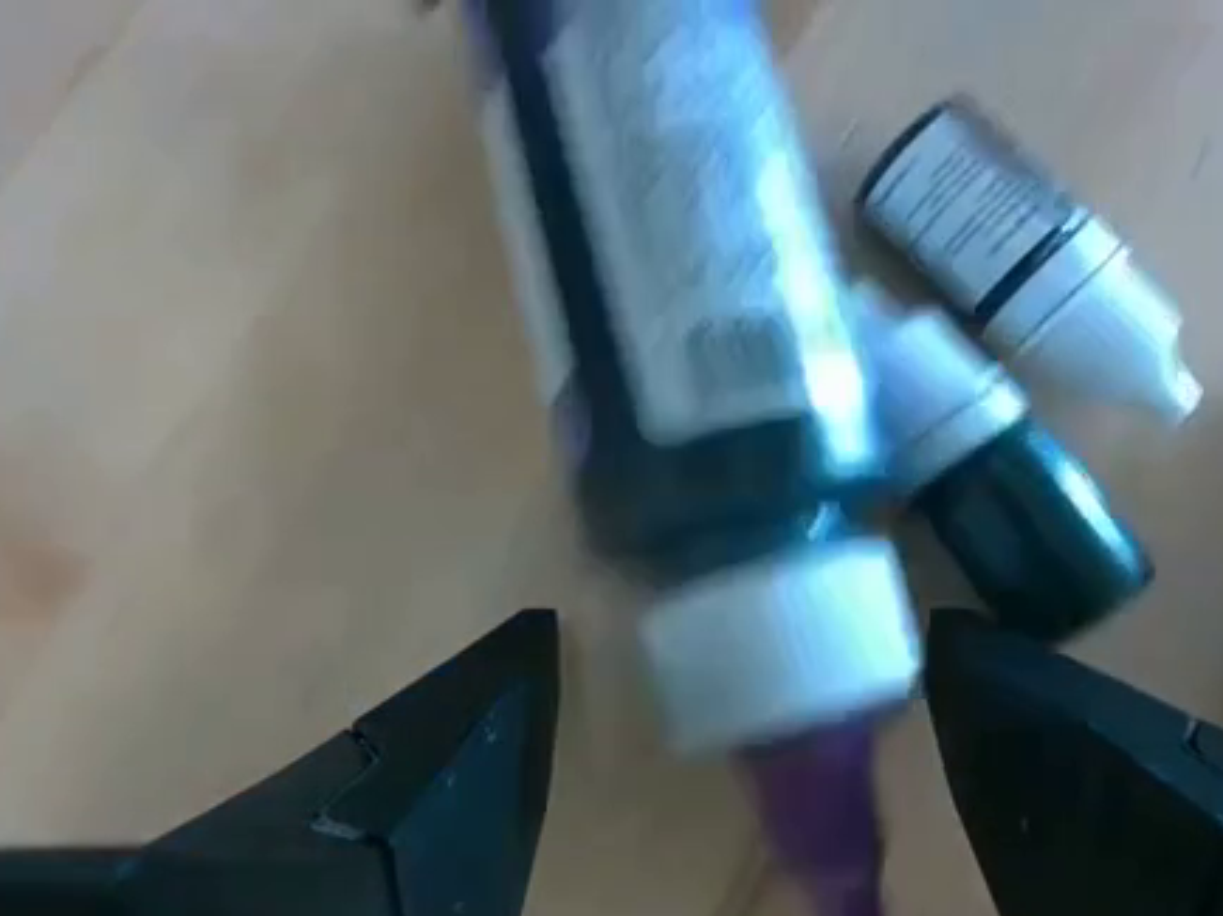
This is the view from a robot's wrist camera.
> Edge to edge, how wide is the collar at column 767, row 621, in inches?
0.6 inches
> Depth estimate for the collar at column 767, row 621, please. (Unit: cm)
8.2 centimetres
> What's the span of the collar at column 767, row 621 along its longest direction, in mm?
24 millimetres
